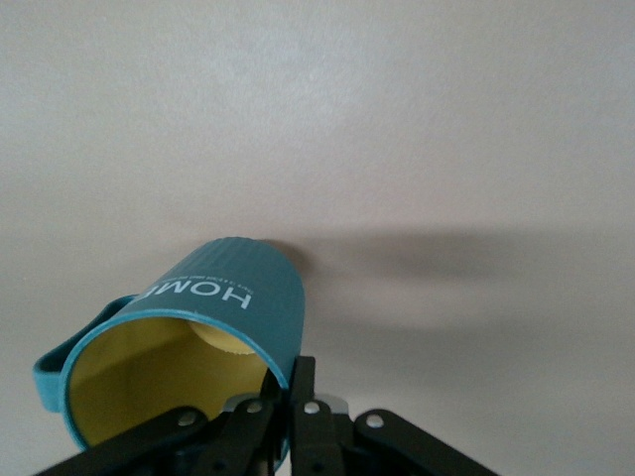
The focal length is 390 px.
Depth to the teal cup @ (212,298), please. Give it in cm.
13.6cm.
How far are point (511,223) and point (407,417) from each other? Give it in cm.
14.7cm.
Does point (161,375) appear deeper in the image than point (407,417)?
No.
I need to know which is nearer the camera, point (253,448) or point (553,447).
Point (253,448).
Quick one: depth of point (236,137)? Give it in cm.
23.4cm.
